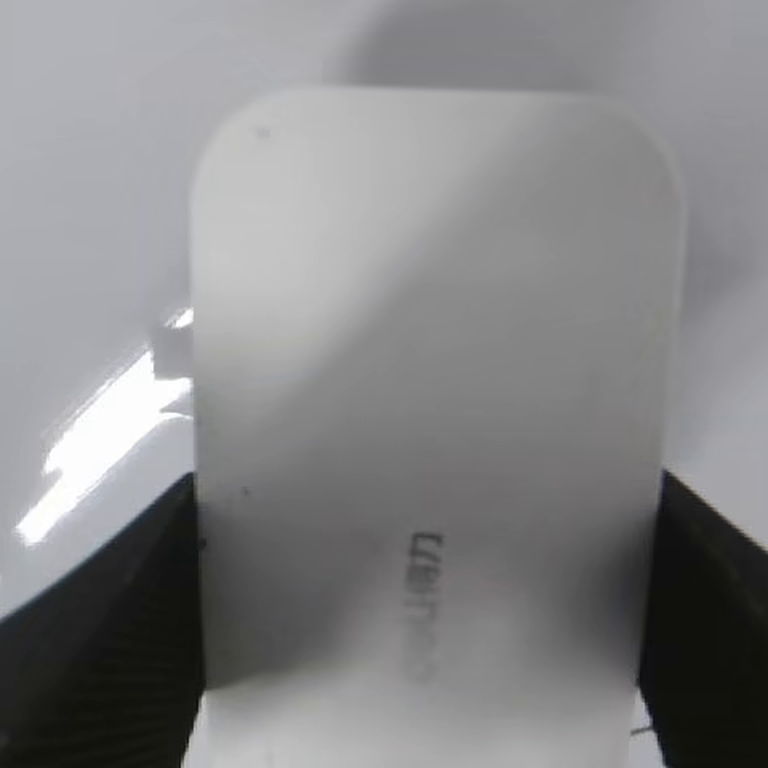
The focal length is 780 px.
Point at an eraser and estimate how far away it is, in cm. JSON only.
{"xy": [432, 367], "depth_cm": 10.2}
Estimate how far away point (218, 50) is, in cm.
17.2
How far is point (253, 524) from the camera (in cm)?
10.6
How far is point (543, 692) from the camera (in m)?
0.111
